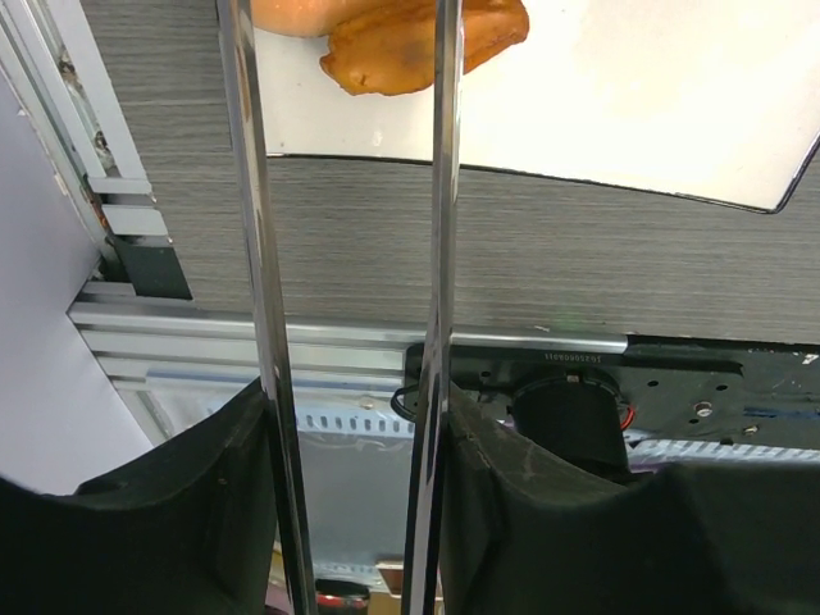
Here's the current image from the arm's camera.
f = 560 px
Operator: Distance, please: fingertips to the orange-brown food at pixel (381, 58). Measure in millimeters.
Robot: 105
